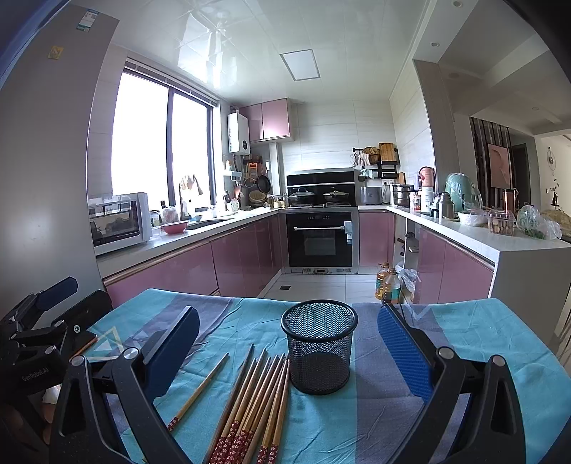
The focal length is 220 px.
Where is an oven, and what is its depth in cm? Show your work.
Pixel: (322, 236)
Opposite edges: (287, 240), (358, 240)
Apparent size = 358 - 287 = 71 px
Physical size ≈ 79.8 cm
Depth = focal length × physical size / apparent size = 220 × 79.8 / 71 = 247.3 cm
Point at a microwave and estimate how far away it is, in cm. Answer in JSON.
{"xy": [120, 220], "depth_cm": 75.2}
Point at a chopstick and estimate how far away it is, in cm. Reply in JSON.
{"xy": [235, 392], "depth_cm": 22.5}
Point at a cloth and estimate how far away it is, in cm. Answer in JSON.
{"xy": [359, 422], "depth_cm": 16.8}
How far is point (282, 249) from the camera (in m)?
2.574
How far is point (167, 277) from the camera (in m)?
0.860
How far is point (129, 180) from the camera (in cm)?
121.6
